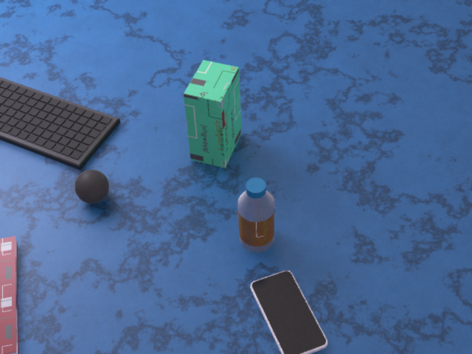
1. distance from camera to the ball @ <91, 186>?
Roughly 1.27 m
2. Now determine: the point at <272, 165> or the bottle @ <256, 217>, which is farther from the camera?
The point at <272, 165>
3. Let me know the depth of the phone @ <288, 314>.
Roughly 1.15 m
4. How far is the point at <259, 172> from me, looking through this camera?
Roughly 1.34 m
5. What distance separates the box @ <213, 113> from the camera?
Roughly 1.26 m
